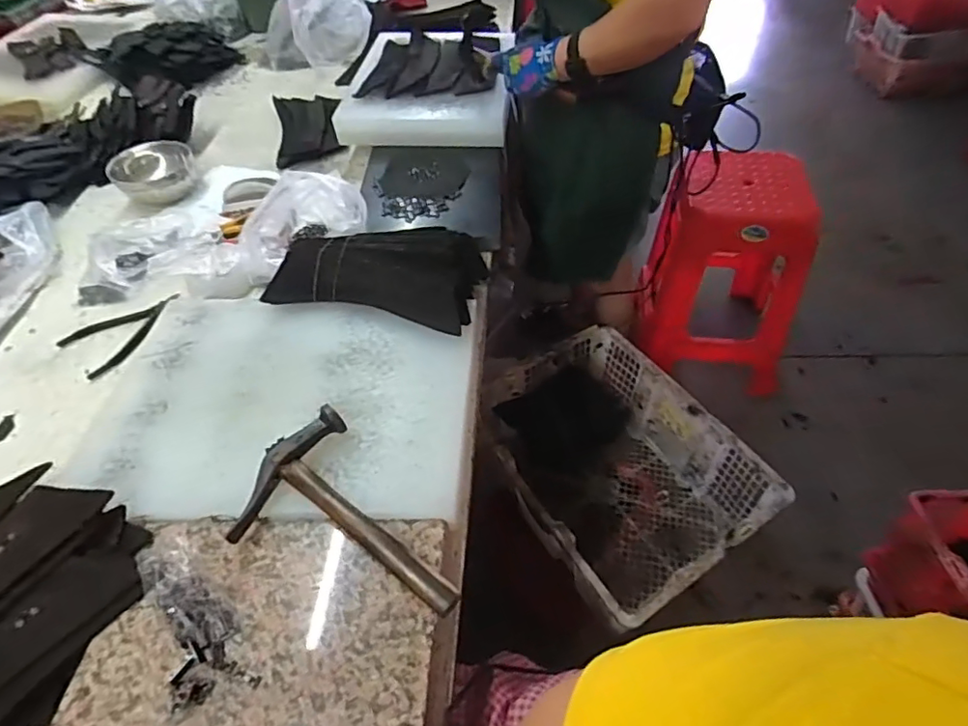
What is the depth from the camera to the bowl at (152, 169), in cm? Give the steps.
Edges: (105, 172), (198, 172)
Actual size across the view ≈ 15.7 cm
Size in the image = 198 - 105 = 93 px
Focal length ≈ 550 px
Depth = focal length * actual size / size in the image = 550 * 15.7 / 93 = 92.8 cm
